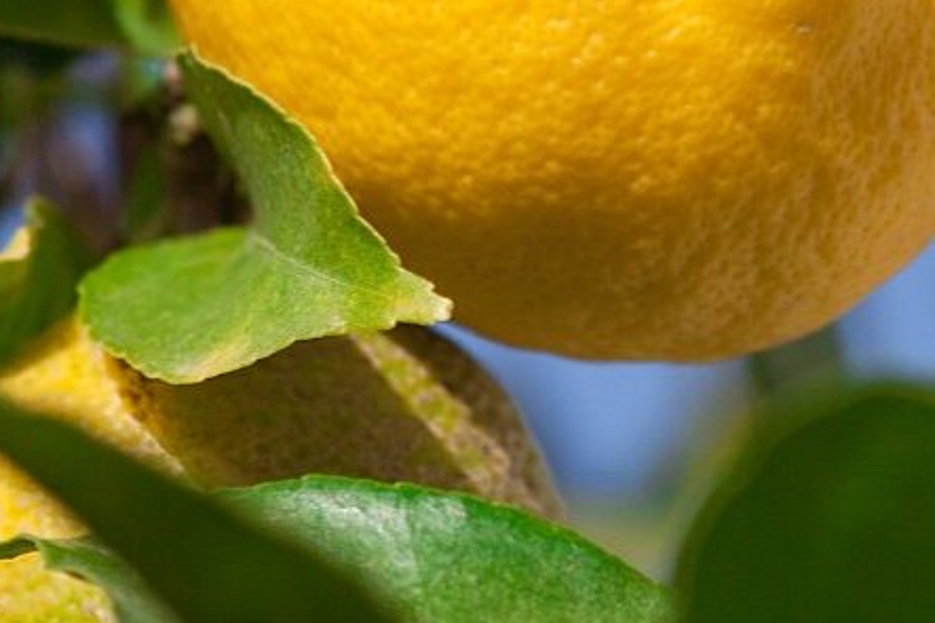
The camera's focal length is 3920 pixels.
Input: Do you know how wide the sunlit leaf near [254, 262] is?
(A) 0.045 metres (B) 0.021 metres
Output: (B)
